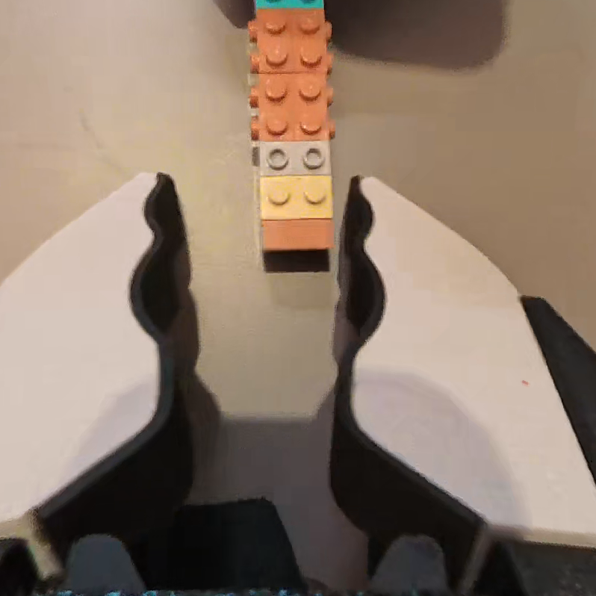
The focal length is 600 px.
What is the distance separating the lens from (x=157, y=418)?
73mm

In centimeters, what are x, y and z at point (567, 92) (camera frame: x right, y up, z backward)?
(7.0, 5.5, -15.6)

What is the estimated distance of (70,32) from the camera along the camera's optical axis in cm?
14.3

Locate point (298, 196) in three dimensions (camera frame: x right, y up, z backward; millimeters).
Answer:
(0, 24, -134)

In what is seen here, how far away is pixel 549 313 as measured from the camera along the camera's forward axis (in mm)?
92

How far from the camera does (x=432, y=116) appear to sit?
0.499ft

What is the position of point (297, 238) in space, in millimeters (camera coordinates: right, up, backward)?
(0, 14, -134)

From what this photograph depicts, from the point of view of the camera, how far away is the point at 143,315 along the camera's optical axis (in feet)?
0.29

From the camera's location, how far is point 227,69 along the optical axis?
0.482 feet

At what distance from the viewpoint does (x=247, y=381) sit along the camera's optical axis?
0.470 feet

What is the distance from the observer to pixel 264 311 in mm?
145

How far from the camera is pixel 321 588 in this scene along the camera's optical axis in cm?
14.3
